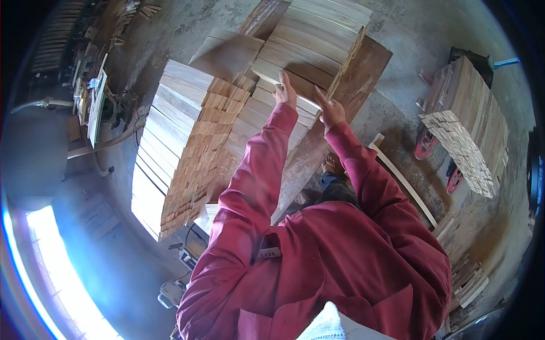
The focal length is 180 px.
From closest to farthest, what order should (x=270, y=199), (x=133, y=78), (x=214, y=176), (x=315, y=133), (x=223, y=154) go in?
(x=270, y=199) → (x=315, y=133) → (x=223, y=154) → (x=214, y=176) → (x=133, y=78)

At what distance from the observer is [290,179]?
74.2 cm

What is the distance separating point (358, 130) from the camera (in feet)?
4.199

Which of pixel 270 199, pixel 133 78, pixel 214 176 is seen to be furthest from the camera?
pixel 133 78

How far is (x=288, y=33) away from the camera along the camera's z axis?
419 mm

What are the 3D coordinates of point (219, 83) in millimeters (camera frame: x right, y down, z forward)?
(-156, -254, 447)

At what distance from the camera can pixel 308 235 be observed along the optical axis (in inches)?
13.79

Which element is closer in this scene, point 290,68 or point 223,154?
point 290,68

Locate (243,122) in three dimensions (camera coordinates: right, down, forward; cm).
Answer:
(-11.2, -18.1, 63.3)

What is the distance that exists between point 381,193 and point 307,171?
15.22 inches

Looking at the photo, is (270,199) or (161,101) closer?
(270,199)

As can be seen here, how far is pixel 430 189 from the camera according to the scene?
1.133 m

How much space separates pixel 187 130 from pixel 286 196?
0.490 m

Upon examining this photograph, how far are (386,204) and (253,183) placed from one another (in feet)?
1.003

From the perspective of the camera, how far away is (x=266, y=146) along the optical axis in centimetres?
38.9

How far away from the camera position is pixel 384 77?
3.573 ft

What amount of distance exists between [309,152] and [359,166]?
1.059ft

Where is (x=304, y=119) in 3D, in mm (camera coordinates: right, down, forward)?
(105, -176, 570)

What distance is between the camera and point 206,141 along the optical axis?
56.5cm

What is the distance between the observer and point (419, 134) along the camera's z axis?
1093 millimetres

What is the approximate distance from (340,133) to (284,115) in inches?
5.66

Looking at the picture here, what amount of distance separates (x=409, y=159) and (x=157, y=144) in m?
1.699

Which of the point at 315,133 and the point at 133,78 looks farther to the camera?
the point at 133,78
